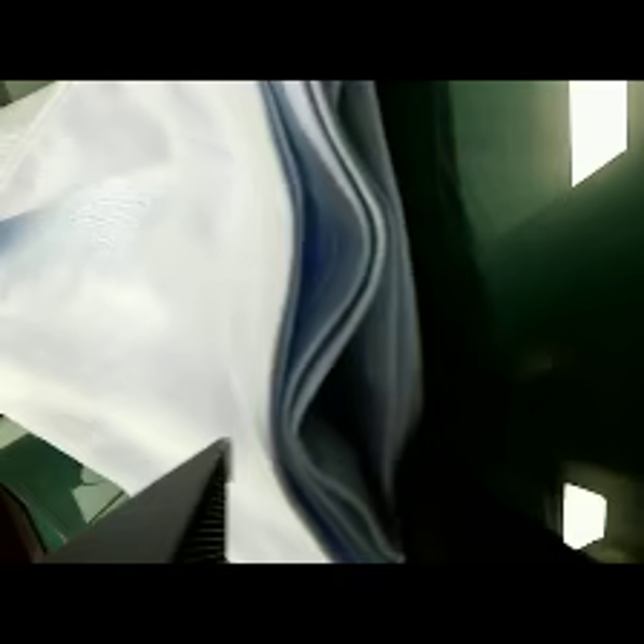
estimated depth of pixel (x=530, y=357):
13 cm
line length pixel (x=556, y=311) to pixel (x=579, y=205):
2 cm
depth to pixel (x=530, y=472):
14 cm
